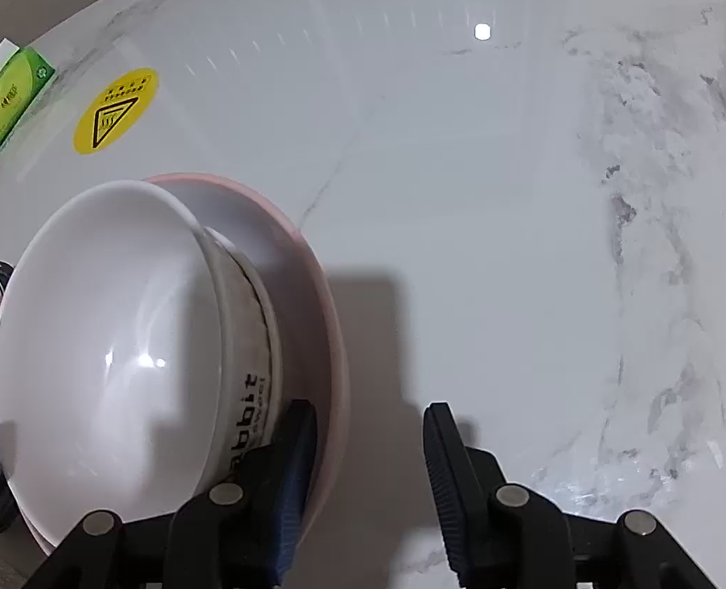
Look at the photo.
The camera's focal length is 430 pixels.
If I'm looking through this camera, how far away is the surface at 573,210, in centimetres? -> 19.1 centimetres, roughly.
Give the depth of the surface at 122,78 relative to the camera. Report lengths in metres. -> Somewhere near 0.326 metres.
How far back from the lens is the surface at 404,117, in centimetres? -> Looks like 23.1 centimetres.
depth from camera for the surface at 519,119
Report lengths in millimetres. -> About 216 millimetres from the camera.
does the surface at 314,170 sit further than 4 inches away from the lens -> yes
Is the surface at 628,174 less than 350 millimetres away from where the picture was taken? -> yes
